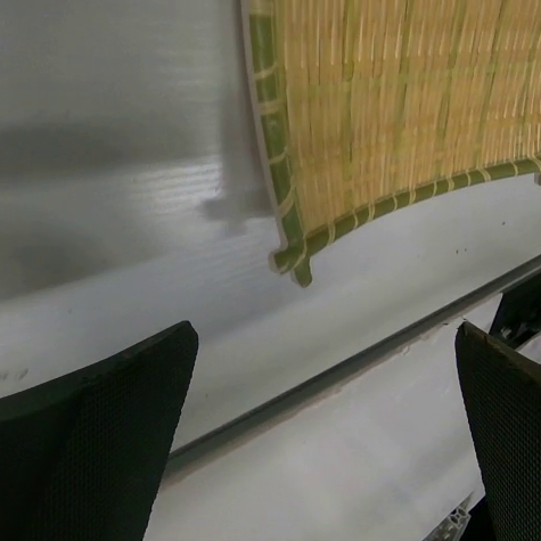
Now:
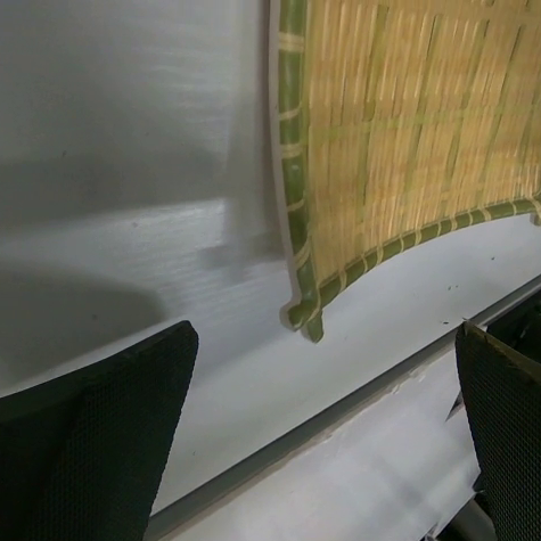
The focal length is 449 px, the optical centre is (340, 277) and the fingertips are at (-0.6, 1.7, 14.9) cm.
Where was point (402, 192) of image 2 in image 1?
[392, 151]
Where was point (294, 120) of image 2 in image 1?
[269, 78]
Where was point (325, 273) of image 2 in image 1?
[312, 225]
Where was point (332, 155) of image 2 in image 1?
[312, 114]
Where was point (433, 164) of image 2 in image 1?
[422, 124]
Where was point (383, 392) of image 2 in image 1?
[393, 352]
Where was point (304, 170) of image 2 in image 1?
[284, 126]
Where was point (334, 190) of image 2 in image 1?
[317, 147]
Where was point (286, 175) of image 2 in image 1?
[266, 131]
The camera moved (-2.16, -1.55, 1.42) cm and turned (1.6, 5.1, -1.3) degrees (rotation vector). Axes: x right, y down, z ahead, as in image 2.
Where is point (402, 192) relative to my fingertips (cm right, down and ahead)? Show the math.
In image 1: (392, 151)
Lens distortion: small
With the camera's turn undone = (392, 151) rotated by (-1.6, -5.1, 1.3) degrees = (354, 166)
Shift in x = 354 − 402 = -48 px
Pixels from centre = 354 − 340 = 14 px
Depth = (focal length × move right − pixels from centre × move ahead) ÷ shift = (449 × (-2.16) − 14 × 1.42) ÷ (-48) = (-969.84 − 19.88) ÷ (-48) = -989.72 ÷ (-48) = 20.6 cm
Right of the camera = (x − centre x) × depth ÷ focal length = (402 − 340) × 20.6 ÷ 449 = 2.8 cm
Down from the camera = (y − centre y) × depth ÷ focal length = (192 − 277) × 20.6 ÷ 449 = -3.9 cm
Offset = (right, down, depth) − fingertips = (2.8, -3.9, 20.6) − (-0.6, 1.7, 14.9) = (3.4, -5.6, 5.7) cm
Would closing now pinch that exact spot? no
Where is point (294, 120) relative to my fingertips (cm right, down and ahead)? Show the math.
In image 1: (269, 78)
Lens distortion: small
With the camera's turn undone = (269, 78) rotated by (-1.6, -5.1, 1.3) degrees = (233, 87)
Shift in x = 233 − 294 = -61 px
Pixels from centre = 233 − 340 = -107 px
Depth = (focal length × move right − pixels from centre × move ahead) ÷ shift = (449 × (-2.16) − (-107) × 1.42) ÷ (-61) = (-969.84 − (-151.94)) ÷ (-61) = -817.9 ÷ (-61) = 13.4 cm
Right of the camera = (x − centre x) × depth ÷ focal length = (294 − 340) × 13.4 ÷ 449 = -1.4 cm
Down from the camera = (y − centre y) × depth ÷ focal length = (120 − 277) × 13.4 ÷ 449 = -4.7 cm
Offset = (right, down, depth) − fingertips = (-1.4, -4.7, 13.4) − (-0.6, 1.7, 14.9) = (-0.8, -6.4, -1.5) cm
Would closing now pinch that exact spot? no
